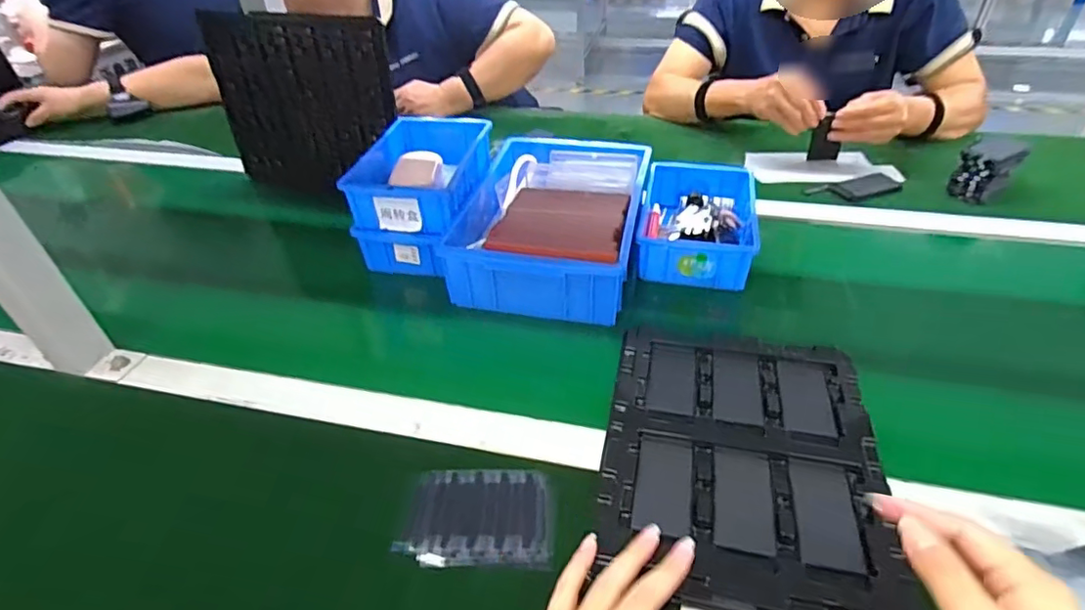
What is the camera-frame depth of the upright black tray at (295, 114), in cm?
82.4
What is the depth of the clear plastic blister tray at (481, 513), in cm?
44.2
